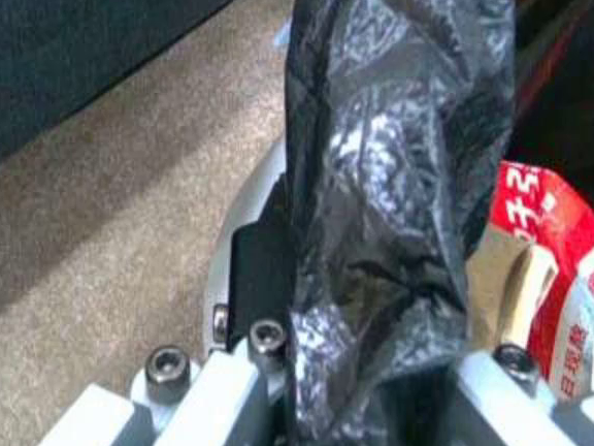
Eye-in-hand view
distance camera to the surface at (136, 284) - 41.7cm
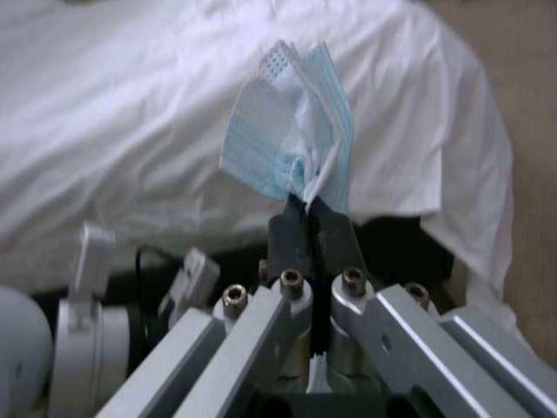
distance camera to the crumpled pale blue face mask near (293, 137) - 13.4cm
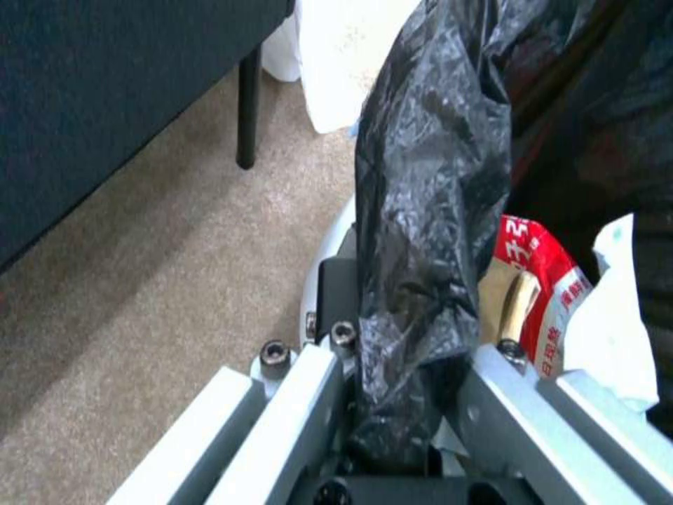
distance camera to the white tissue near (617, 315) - 18.6cm
